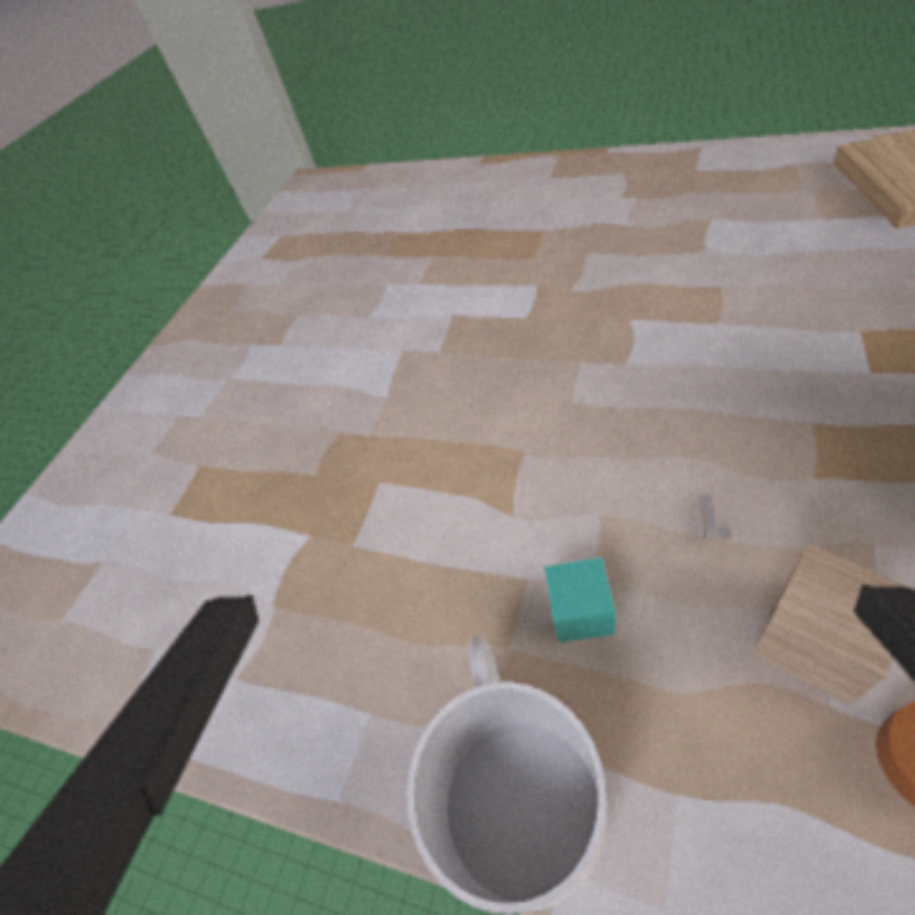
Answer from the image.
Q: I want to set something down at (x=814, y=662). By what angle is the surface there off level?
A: 90°
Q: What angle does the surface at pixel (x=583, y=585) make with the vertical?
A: 90°
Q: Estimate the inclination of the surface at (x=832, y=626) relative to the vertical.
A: 90°
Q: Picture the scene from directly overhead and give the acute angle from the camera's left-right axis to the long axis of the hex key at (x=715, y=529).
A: 84°
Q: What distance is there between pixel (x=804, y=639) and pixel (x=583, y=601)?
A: 115 mm
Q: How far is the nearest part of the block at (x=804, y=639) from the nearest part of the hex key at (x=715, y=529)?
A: 41 mm
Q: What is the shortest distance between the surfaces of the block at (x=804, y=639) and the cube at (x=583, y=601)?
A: 79 mm
